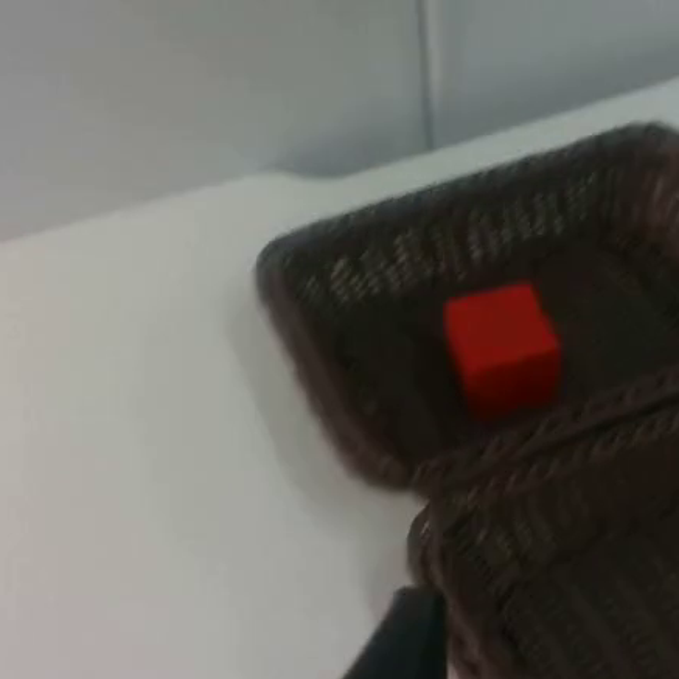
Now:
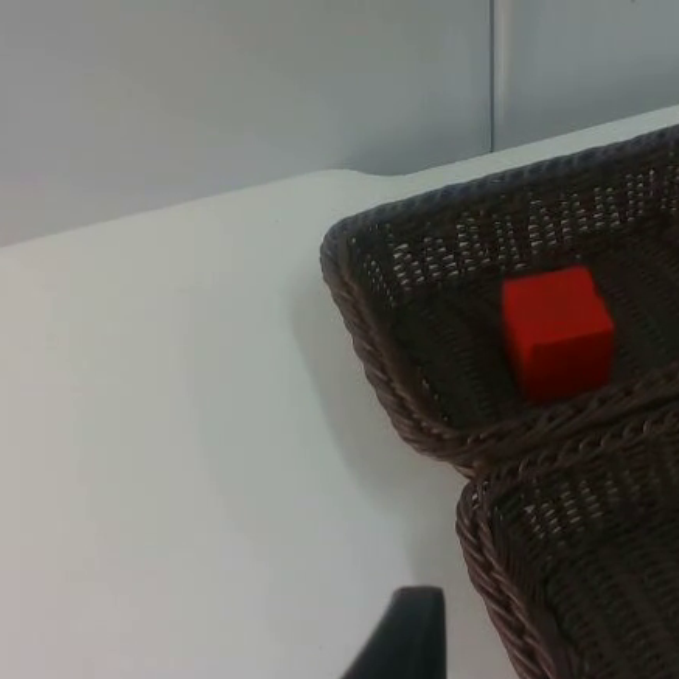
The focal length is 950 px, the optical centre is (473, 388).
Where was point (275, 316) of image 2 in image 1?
[212, 335]
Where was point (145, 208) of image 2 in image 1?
[69, 223]
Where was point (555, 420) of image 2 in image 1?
[504, 446]
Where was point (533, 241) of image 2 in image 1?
[474, 251]
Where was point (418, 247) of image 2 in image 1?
[357, 263]
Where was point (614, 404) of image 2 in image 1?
[563, 427]
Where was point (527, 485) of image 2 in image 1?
[477, 513]
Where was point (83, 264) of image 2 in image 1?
[5, 285]
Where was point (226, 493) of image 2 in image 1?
[167, 527]
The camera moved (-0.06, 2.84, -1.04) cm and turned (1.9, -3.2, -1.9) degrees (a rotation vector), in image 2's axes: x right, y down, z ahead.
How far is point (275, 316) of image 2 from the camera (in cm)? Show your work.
Same point in image 1: (212, 335)
Lens distortion: small
With the camera's turn undone = (212, 335) rotated by (-1.9, 3.2, 1.9) degrees = (270, 359)
Shift in y = 359 − 316 = 43 px
Pixels from centre = 359 − 388 = -29 px
Depth = (focal length × move down − pixels from centre × move ahead) / shift = (950 × 2.84 − (-29) × (-1.04)) / 43 = (2698 − 30.16) / 43 = 2667.84 / 43 = 62.0 cm
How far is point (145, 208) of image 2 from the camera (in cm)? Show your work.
Same point in image 1: (69, 223)
Lens distortion: small
With the camera's turn undone = (69, 223) rotated by (-1.9, 3.2, 1.9) degrees = (137, 246)
Shift in y = 246 − 208 = 38 px
Pixels from centre = 246 − 388 = -142 px
Depth = (focal length × move down − pixels from centre × move ahead) / shift = (950 × 2.84 − (-142) × (-1.04)) / 38 = (2698 − 147.68) / 38 = 2550.32 / 38 = 67.1 cm
